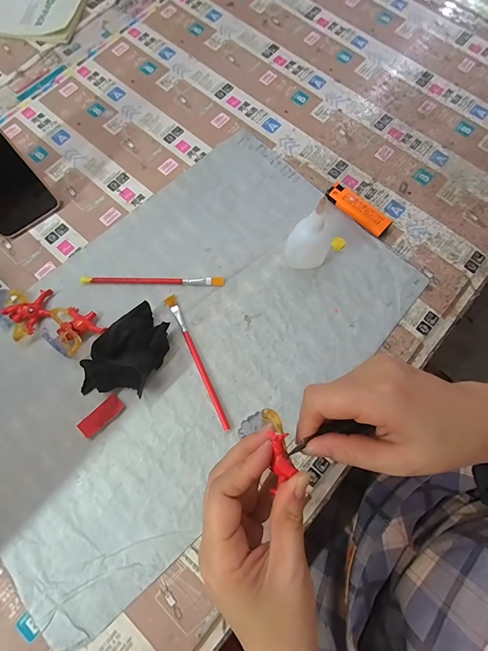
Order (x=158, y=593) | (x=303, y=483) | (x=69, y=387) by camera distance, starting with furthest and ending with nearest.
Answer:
(x=69, y=387), (x=158, y=593), (x=303, y=483)

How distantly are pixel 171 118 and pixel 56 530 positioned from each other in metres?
0.477

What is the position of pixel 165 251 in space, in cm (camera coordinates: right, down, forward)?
(-8.9, -8.4, 36.9)

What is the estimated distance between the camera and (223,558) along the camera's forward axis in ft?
0.552

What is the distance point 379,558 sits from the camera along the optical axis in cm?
31.2

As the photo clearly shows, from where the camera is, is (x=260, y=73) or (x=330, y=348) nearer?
(x=330, y=348)

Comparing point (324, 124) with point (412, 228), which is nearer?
point (412, 228)

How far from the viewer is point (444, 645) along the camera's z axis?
190 mm

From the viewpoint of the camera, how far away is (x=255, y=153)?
40.8 cm

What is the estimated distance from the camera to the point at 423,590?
0.224m

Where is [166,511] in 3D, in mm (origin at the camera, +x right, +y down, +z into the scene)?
(-70, 168, 294)

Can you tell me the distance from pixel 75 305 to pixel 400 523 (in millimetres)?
400

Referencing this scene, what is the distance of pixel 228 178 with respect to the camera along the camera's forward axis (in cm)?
39.7

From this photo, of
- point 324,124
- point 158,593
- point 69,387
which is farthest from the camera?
point 324,124

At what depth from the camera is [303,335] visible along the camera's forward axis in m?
0.341

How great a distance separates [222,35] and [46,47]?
0.248 meters

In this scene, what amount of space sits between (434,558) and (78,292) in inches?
15.65

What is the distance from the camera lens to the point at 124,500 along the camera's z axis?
0.296m

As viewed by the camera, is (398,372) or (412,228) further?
(412,228)

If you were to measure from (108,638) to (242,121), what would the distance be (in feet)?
1.816

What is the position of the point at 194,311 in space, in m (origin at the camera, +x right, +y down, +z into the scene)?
(-0.053, -0.015, 0.350)

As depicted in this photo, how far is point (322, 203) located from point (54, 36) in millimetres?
485

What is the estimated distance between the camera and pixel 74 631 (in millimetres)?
268
